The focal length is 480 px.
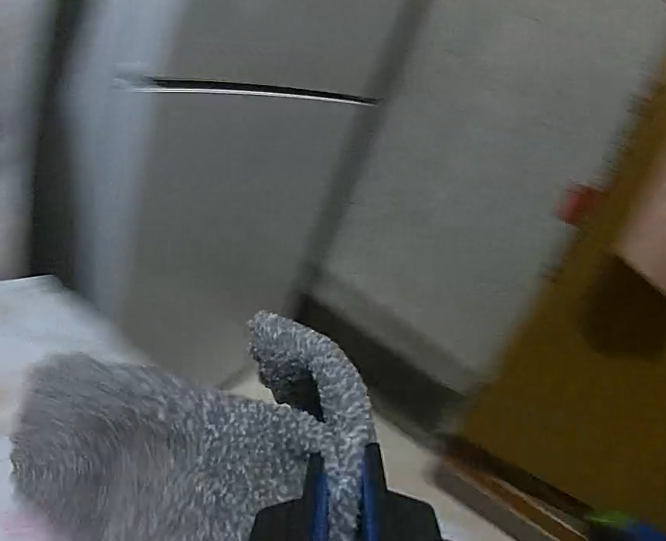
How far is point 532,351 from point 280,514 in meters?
0.82

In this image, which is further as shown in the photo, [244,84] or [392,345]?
[392,345]

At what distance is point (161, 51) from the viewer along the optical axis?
16.33 inches

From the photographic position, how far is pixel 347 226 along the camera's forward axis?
40.88 inches

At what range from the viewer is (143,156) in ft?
1.54

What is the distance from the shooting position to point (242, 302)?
32.97 inches

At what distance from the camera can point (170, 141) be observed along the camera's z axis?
19.40 inches

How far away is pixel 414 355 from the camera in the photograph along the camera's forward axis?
1039 mm

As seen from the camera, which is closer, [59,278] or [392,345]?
[59,278]

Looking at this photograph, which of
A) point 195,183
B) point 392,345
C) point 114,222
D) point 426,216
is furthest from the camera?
point 392,345

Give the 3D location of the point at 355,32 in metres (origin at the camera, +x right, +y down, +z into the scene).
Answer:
(0.033, -0.374, 0.679)

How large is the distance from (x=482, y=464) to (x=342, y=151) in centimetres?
74.2

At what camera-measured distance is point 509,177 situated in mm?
848

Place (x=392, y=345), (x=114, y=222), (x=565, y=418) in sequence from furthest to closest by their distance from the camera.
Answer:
(x=392, y=345), (x=565, y=418), (x=114, y=222)

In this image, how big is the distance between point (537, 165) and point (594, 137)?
0.408 feet

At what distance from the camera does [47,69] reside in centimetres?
48.8

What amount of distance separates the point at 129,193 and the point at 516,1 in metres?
0.75

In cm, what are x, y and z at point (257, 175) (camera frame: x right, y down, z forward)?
(-10.8, -13.9, 67.6)

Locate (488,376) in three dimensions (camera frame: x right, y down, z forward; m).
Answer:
(0.301, 0.198, 0.867)

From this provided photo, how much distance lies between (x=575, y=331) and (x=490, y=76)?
493 mm

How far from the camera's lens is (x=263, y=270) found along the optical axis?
0.85 m

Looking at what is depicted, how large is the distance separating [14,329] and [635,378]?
90.7cm

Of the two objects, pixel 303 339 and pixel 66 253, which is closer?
pixel 303 339
